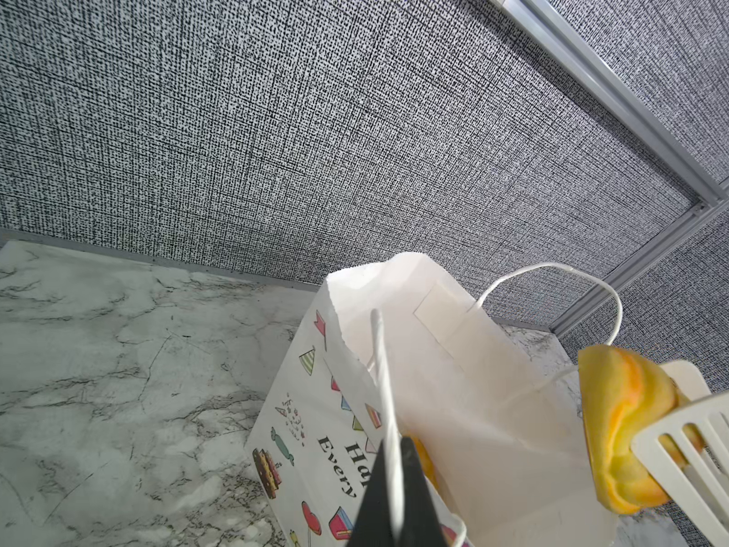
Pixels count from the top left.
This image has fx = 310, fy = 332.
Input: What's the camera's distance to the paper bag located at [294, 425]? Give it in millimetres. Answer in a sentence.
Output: The range from the camera to the paper bag located at [294, 425] is 257 mm.
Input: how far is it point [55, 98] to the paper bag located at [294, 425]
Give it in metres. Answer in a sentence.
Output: The segment joining point [55, 98] and the paper bag located at [294, 425] has a length of 0.406 m.
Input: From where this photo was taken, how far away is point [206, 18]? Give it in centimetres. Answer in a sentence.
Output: Along the camera's viewing axis, point [206, 18] is 32.7 cm out.
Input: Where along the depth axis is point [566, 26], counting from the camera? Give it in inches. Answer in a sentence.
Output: The estimated depth of point [566, 26] from the camera is 13.3 in.
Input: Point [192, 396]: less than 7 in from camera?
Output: No
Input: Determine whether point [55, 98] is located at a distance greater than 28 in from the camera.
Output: No
